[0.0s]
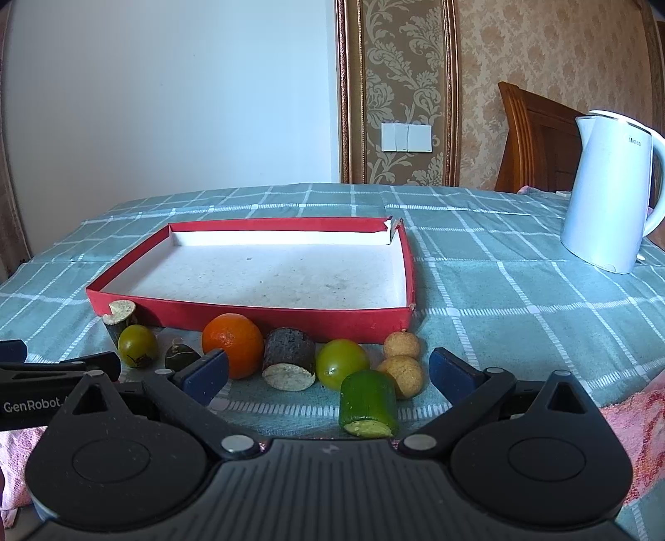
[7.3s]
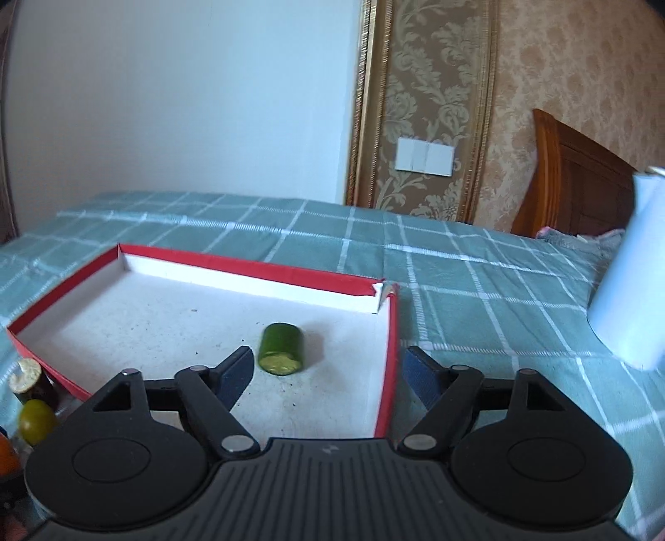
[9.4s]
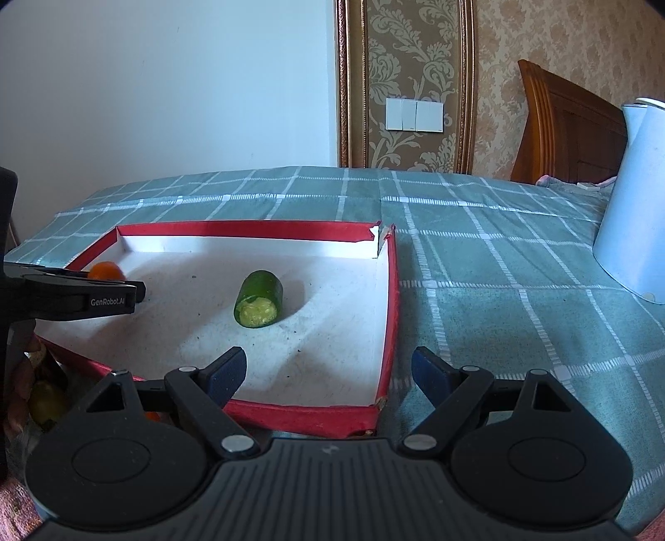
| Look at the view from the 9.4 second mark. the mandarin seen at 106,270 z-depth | 21 cm |
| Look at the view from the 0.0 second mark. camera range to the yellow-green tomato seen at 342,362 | 18 cm |
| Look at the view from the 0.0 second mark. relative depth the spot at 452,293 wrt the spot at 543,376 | 10 cm |
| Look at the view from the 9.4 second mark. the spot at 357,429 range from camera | 13 cm |
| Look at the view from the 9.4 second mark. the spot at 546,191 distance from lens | 51 cm |
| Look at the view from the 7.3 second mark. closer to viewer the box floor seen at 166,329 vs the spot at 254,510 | the spot at 254,510 |
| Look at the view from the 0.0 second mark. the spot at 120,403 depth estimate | 6 cm |
